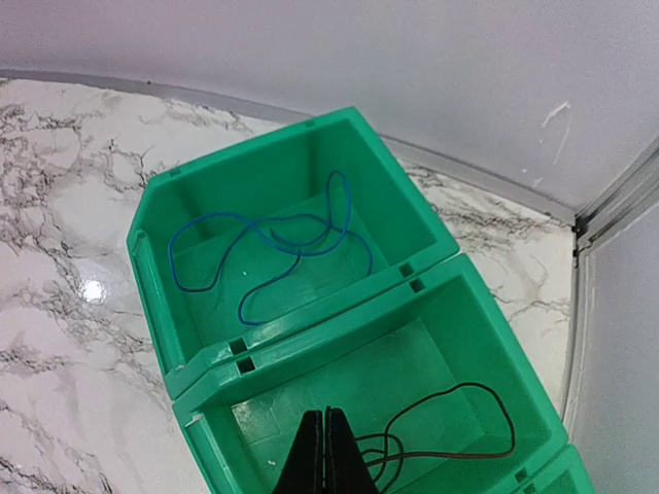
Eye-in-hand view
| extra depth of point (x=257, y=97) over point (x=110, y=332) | 5 inches |
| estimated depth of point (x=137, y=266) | 9 inches |
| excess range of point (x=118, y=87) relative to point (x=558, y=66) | 6 inches |
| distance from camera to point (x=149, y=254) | 8 inches |
